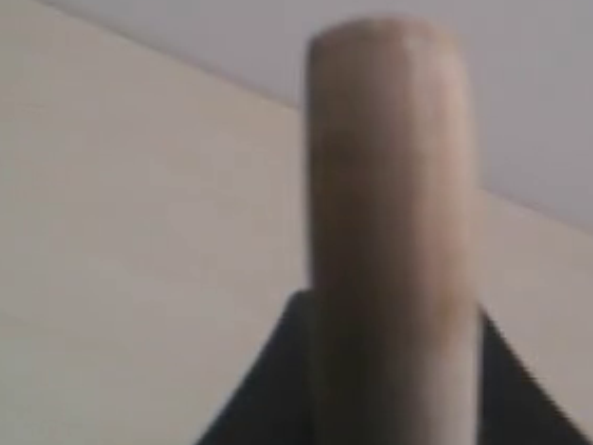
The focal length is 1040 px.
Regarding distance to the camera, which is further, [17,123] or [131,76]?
[131,76]

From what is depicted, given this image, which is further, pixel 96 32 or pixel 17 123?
pixel 96 32

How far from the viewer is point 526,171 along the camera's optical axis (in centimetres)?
52.9

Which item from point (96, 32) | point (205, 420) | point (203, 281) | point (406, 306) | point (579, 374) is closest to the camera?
point (406, 306)

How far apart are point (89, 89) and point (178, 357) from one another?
0.491ft

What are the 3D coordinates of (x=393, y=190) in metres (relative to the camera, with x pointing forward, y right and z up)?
(0.073, 0.007, 0.002)

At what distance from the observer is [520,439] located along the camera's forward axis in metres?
0.085

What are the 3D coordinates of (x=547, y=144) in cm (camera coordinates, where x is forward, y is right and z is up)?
(51.9, 12.7, 3.9)

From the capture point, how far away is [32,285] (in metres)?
0.357

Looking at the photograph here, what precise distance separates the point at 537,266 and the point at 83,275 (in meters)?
0.231

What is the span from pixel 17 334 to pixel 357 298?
11.04 inches

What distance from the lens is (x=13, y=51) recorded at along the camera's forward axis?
1.491ft

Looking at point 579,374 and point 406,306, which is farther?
point 579,374

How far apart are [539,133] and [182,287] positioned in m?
0.218

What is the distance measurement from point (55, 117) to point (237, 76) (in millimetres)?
109

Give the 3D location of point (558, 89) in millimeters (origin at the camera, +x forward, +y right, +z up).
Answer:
(500, 128, 64)

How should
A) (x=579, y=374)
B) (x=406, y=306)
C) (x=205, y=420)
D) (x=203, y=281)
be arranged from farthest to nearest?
(x=579, y=374) > (x=203, y=281) > (x=205, y=420) > (x=406, y=306)

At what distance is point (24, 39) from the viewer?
465 millimetres

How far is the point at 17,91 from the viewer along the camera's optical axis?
0.434m

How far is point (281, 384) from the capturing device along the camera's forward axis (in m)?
0.096

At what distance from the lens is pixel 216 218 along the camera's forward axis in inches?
16.75

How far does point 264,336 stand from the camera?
1.263 ft

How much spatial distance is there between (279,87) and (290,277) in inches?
5.12
